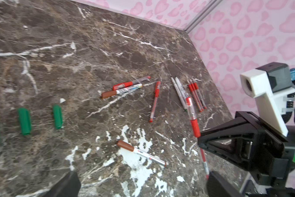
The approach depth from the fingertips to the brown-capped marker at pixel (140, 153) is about 183 mm.
